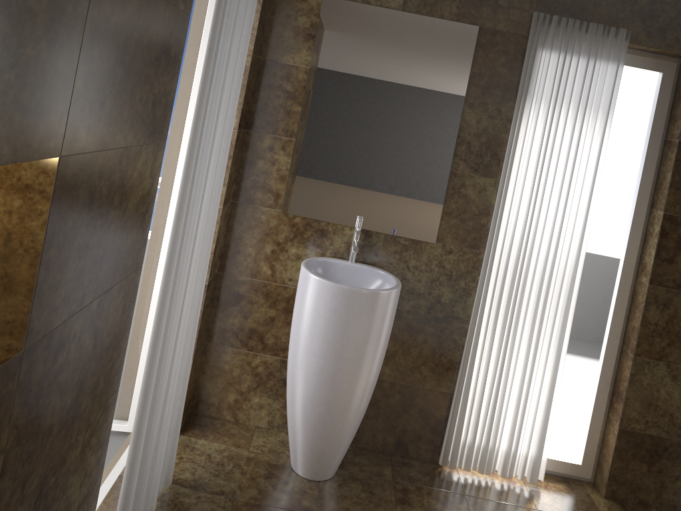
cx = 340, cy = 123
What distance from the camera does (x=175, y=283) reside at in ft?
5.91

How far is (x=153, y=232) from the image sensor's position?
2.59 metres

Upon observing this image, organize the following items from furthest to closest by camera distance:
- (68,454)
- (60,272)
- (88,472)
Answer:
(88,472) → (68,454) → (60,272)

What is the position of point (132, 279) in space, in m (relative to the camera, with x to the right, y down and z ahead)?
(-0.56, 0.42, 1.56)

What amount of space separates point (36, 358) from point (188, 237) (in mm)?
785

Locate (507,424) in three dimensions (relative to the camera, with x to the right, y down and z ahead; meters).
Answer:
(0.81, 1.46, 2.79)

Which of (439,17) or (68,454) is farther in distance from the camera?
(439,17)

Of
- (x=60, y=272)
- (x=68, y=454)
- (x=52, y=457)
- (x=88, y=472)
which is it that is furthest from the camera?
(x=88, y=472)

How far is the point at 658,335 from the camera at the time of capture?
279cm

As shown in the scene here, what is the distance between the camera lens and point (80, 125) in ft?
3.55

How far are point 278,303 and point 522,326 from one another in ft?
3.89

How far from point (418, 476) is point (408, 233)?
1124 mm

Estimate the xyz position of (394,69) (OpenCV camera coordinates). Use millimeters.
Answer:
(260, -261, 2790)

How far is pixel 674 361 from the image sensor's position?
2.79 m

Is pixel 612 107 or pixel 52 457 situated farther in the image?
pixel 612 107

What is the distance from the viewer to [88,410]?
142 cm

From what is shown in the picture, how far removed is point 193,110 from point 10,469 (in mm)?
1654

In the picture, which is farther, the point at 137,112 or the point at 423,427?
the point at 423,427

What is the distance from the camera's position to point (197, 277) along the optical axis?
2.14 m

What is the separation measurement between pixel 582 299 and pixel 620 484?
2.71 m

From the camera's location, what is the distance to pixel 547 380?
9.08 ft

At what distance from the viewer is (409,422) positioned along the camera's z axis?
2823mm

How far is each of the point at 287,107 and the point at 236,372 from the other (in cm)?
133
